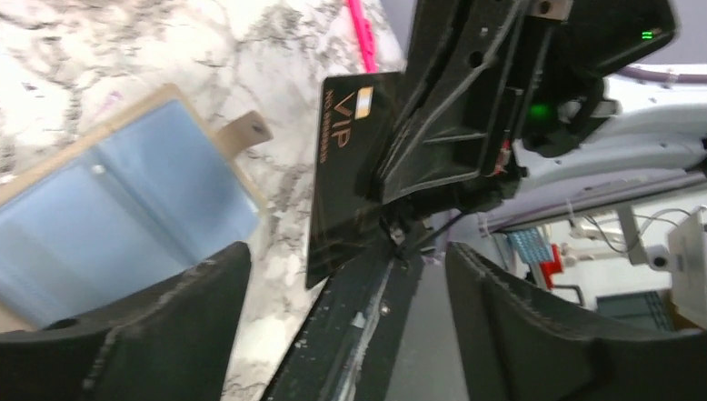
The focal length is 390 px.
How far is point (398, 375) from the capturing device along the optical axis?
1.300 feet

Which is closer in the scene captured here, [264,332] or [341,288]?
[264,332]

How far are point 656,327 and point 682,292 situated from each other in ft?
6.713

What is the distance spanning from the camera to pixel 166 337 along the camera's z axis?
8.6 centimetres

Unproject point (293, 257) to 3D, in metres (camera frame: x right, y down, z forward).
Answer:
(-0.047, 0.045, 0.311)

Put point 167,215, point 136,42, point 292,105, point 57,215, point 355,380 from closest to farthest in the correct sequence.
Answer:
point 57,215
point 167,215
point 136,42
point 355,380
point 292,105

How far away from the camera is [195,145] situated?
0.243 metres

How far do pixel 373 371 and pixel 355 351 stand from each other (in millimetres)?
33

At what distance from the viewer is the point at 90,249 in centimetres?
18.1

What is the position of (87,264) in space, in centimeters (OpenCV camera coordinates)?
(-11.8, 2.8, 17.8)

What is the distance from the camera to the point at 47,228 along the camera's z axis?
0.556 feet

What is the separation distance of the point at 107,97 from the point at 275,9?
0.216 m

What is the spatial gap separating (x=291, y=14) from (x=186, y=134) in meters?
0.224

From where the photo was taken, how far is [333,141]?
0.142m

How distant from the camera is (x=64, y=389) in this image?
5.7cm

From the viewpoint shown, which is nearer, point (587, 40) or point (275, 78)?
point (587, 40)

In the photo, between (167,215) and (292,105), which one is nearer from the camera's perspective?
(167,215)

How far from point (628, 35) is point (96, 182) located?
0.921 ft

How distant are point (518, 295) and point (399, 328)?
35.3cm

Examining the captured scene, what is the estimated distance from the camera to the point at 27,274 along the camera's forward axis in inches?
6.35

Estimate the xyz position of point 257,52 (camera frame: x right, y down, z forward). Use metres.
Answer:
(-0.081, -0.126, 0.338)

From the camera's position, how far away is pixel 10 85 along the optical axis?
17.9 centimetres

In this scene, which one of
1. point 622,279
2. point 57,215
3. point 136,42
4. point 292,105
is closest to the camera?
point 57,215
